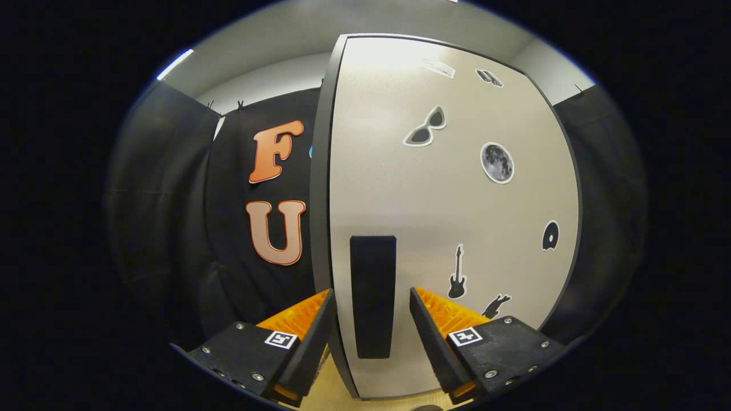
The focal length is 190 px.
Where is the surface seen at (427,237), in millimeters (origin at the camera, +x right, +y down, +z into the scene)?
(48, 24, 149)

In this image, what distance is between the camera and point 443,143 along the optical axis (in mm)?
147

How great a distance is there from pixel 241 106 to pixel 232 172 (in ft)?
1.777

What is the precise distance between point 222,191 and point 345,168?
0.917m

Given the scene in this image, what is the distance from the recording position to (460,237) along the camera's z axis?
14.9 cm

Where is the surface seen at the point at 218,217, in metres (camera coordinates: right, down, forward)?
(-0.756, 0.027, 0.710)

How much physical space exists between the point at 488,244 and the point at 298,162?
73.1 cm

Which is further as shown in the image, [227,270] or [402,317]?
[227,270]

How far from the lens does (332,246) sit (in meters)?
0.149

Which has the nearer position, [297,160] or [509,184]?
[509,184]

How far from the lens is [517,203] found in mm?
148

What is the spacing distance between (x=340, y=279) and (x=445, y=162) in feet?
0.481

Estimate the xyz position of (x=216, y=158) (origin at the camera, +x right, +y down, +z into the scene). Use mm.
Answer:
(-848, -345, 728)

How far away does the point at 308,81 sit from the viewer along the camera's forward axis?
798mm

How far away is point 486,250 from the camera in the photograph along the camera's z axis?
0.487 feet

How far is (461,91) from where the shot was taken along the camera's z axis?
0.488 feet

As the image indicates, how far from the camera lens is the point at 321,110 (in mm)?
151

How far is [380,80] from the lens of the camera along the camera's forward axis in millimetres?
149

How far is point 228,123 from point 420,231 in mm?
1258

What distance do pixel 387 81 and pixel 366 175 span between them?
12.4 cm

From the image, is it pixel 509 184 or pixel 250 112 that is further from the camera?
pixel 250 112
